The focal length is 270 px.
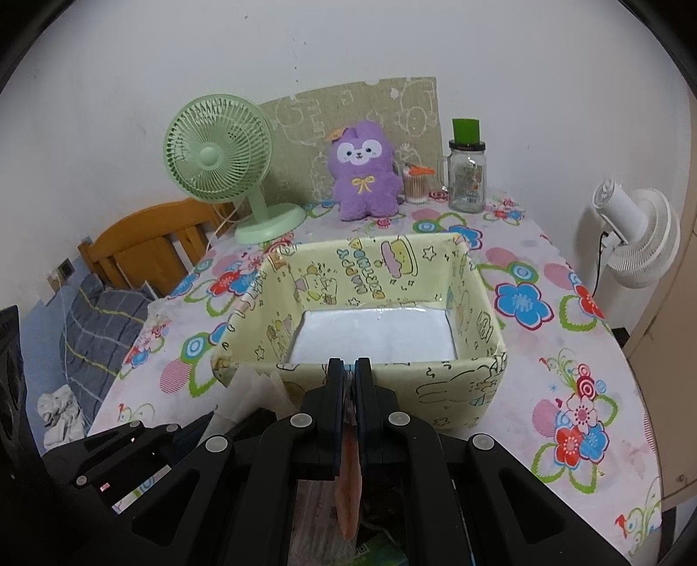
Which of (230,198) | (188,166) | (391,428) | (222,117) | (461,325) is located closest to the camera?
(391,428)

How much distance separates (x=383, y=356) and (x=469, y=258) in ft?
0.408

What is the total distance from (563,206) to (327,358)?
743 mm

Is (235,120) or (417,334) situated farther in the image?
(235,120)

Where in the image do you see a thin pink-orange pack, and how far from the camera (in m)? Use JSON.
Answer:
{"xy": [349, 488], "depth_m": 0.095}

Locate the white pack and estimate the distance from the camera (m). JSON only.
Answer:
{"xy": [257, 392], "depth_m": 0.123}

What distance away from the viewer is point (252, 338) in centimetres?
21.2

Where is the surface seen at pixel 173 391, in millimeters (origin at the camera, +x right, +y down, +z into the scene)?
(-220, 132, 265)

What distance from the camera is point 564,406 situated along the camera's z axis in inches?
6.67

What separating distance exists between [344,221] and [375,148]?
0.164 metres

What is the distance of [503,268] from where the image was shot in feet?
1.102

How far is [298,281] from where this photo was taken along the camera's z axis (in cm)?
29.5

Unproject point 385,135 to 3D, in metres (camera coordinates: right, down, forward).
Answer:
(0.078, -0.317, 0.511)

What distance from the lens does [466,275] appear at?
20.5 centimetres

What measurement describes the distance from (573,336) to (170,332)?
55.4 centimetres

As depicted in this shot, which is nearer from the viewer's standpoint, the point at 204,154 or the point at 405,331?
the point at 405,331

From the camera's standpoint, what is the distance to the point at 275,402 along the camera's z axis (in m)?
0.133

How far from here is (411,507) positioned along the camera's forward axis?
4.5cm

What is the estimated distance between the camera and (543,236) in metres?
0.385
